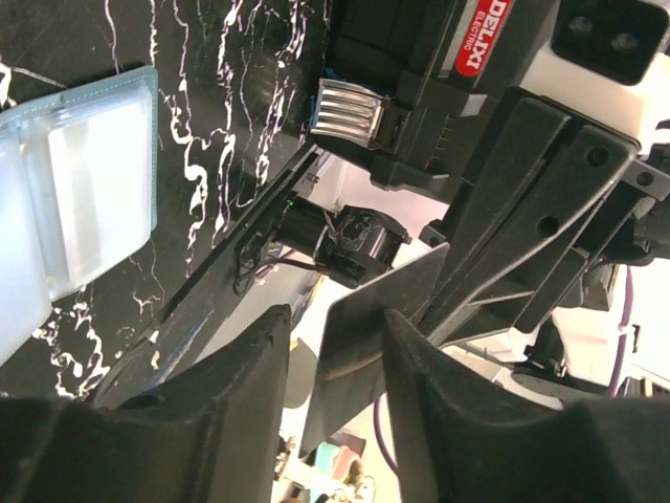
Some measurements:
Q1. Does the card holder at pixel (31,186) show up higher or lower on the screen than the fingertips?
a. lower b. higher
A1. b.

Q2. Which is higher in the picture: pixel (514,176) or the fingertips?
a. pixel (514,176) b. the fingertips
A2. a.

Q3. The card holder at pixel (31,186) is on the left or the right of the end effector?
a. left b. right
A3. a.

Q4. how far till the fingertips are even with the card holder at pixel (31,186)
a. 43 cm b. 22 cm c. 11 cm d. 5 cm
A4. d.

